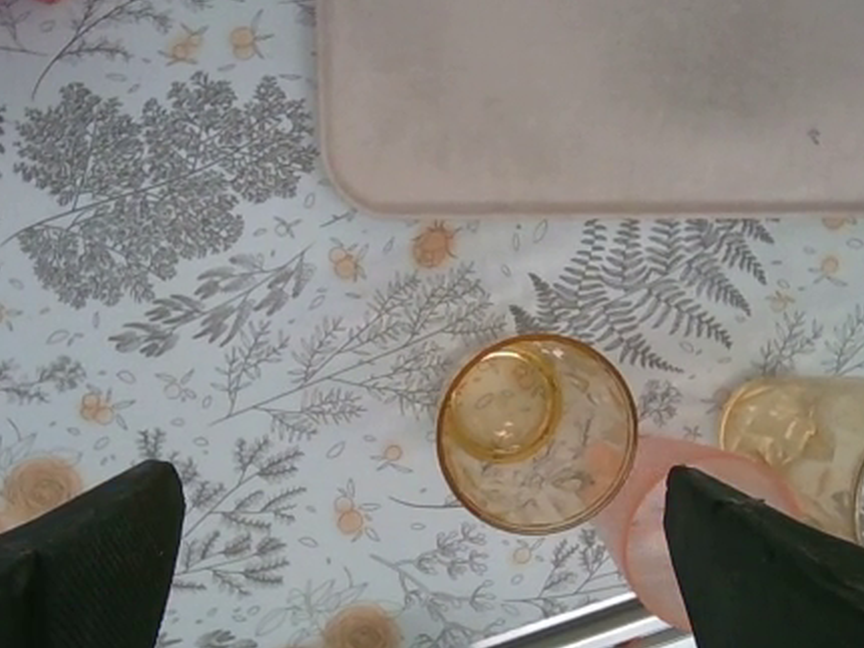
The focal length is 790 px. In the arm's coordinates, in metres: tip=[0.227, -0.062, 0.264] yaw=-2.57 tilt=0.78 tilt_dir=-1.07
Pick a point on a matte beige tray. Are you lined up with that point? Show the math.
Matte beige tray: pixel (530, 53)
Where the gripper would land, going straight down: (389, 374)
Gap right in the picture: about 0.071 m
Gap up in the picture: about 0.159 m
Picture right, in the arm's axes = (cos(yaw), sin(yaw)) = (cos(-2.57), sin(-2.57)) = (-0.841, -0.541)
Picture up, in the arm's axes = (-sin(yaw), cos(yaw)) = (0.541, -0.841)
Move = gap right * picture right + gap up * picture up = 0.071 * (-0.841, -0.541) + 0.159 * (0.541, -0.841) = (0.026, -0.172) m
Target = tip + move = (0.227, -0.062) + (0.026, -0.172) = (0.253, -0.234) m
Distance to move = sqrt(0.026^2 + (-0.172)^2) = 0.174 m
Lined up (within 0.02 m)? 0.174 >= 0.02, so no
